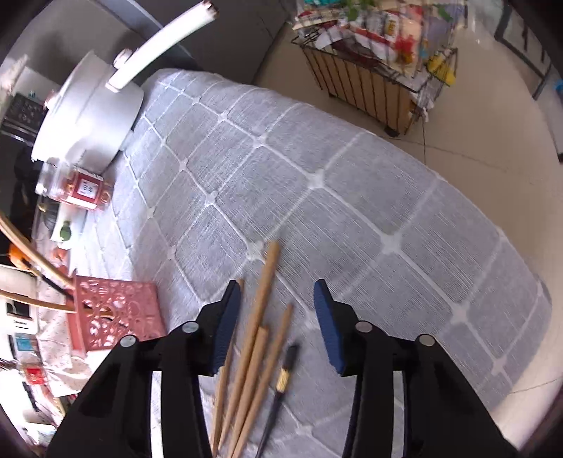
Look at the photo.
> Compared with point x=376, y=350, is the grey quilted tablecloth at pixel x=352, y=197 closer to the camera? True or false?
False
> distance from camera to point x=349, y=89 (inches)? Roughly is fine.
15 inches
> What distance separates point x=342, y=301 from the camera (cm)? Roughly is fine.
14 centimetres
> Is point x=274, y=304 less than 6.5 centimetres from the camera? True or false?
False
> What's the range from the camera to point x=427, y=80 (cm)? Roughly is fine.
23 centimetres
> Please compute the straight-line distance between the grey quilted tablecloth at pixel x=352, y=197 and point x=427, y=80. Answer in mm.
315 millimetres
